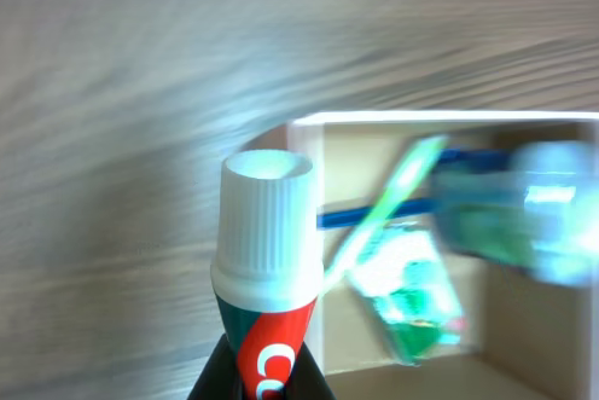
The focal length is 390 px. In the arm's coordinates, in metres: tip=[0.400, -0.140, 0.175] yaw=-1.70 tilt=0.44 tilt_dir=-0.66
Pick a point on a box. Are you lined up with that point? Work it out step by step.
Box: pixel (530, 374)
Going straight down, the gripper lands at: (205, 241)
Gap right in the picture ~ 0.225 m
Gap up in the picture ~ -0.094 m
Picture right, in the arm's axes = (cos(yaw), sin(yaw)) = (cos(-1.70), sin(-1.70)) = (-0.129, -0.992)
Picture up, in the arm's axes = (-sin(yaw), cos(yaw)) = (0.992, -0.129)
Move = gap right * picture right + gap up * picture up = 0.225 * (-0.129, -0.992) + (-0.094) * (0.992, -0.129) = (-0.122, -0.211) m
Goal = tip + move = (0.400, -0.140) + (-0.122, -0.211) = (0.278, -0.351) m
Length of the move = sqrt((-0.122)**2 + (-0.211)**2) = 0.244 m
Lined up (within 0.02 m)? 0.244 >= 0.02, so no
